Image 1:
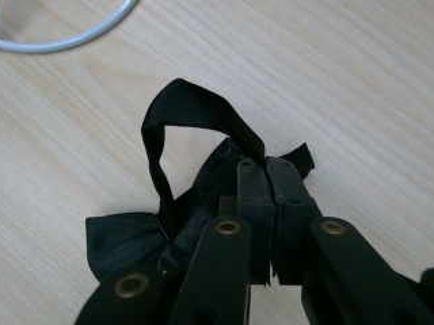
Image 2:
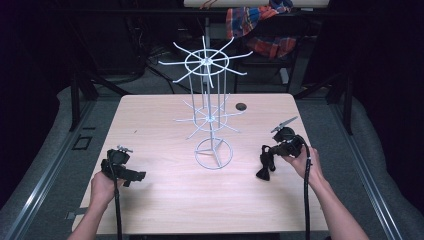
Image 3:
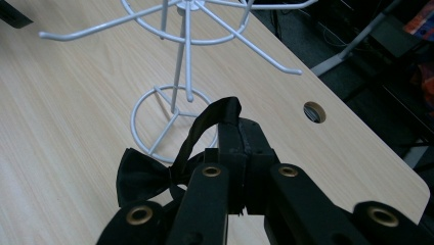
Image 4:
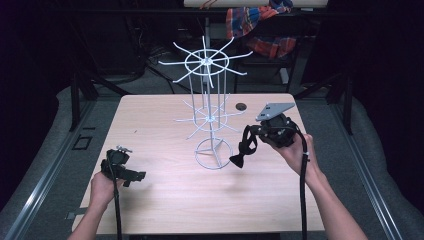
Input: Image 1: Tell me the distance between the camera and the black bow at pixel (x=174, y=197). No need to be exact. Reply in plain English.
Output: Somewhere near 167 mm.
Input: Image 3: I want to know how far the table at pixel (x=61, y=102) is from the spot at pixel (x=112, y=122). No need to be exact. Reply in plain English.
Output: Estimated: 78 mm.
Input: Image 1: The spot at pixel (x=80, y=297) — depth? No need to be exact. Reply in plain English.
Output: I'd say 160 mm.
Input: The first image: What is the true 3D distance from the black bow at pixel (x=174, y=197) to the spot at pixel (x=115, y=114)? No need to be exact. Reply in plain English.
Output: Around 60 mm, point to point.
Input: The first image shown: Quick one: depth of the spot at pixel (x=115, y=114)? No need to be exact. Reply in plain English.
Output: 177 mm or so.
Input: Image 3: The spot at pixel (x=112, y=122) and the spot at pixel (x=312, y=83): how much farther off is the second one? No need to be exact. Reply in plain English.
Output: Roughly 146 mm farther from the camera.
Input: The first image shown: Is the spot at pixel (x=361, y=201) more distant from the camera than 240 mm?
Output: no
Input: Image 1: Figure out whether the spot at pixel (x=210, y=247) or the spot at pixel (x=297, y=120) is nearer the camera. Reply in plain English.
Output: The nearer one is the spot at pixel (x=210, y=247).
